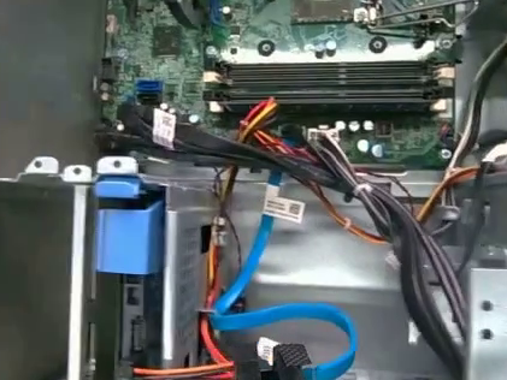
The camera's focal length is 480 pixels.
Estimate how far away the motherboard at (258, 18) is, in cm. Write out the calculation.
Real size ≈ 24.2 cm
Edges: (108, 9), (456, 31)
Size in the image = sqrt((456 - 108)^2 + (31 - 9)^2) = 349 px
Distance from the camera = focal length * real size / size in the image = 480 * 24.2 / 349 = 33.3 cm
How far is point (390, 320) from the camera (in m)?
0.324
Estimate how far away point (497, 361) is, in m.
0.165
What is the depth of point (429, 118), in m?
0.310
